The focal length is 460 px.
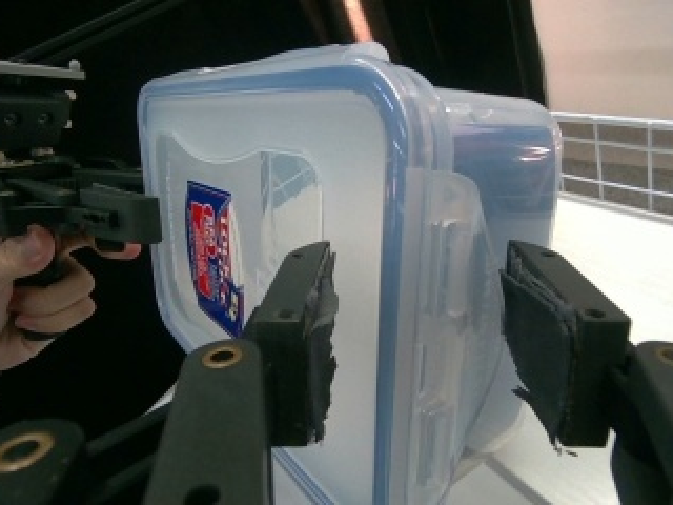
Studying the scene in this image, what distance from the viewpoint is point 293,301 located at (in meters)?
0.08

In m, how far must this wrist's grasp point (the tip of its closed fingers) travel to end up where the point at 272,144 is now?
0.07

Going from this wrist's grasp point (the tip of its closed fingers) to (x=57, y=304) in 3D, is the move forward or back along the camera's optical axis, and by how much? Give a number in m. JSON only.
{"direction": "forward", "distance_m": 0.202}

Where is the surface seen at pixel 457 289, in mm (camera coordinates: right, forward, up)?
(25, 92, -7)

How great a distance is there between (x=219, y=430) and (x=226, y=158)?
5.93 inches

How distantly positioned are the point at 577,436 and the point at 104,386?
52.41 inches

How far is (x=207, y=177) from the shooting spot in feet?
0.69

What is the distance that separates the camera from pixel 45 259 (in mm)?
274

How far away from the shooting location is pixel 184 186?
0.768 feet

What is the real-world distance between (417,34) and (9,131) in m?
1.25

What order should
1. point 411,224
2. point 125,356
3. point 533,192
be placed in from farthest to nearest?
1. point 125,356
2. point 533,192
3. point 411,224

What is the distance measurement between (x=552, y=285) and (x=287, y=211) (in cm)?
8.7

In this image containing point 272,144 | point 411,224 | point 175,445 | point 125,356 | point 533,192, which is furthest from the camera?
point 125,356

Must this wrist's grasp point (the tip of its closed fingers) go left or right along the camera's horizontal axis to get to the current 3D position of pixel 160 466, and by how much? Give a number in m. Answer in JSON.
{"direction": "left", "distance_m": 0.038}

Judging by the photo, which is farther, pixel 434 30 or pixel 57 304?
pixel 434 30

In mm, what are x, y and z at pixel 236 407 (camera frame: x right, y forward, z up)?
(-12, 57, -19)

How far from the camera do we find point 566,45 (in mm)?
1520

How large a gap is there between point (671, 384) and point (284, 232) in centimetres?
11.7

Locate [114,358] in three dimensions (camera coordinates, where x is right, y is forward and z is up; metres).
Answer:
(-0.553, 1.204, -0.267)

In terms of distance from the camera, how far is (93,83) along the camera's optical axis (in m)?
1.04

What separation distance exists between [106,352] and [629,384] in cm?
129.5

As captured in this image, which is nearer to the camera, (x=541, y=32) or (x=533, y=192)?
(x=533, y=192)

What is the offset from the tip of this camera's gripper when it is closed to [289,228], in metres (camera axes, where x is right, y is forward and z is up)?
(-0.034, 0.036, 0.014)

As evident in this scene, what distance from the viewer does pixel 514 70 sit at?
1230mm

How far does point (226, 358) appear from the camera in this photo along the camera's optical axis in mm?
69

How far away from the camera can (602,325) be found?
6.7 cm

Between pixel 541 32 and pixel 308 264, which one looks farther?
pixel 541 32
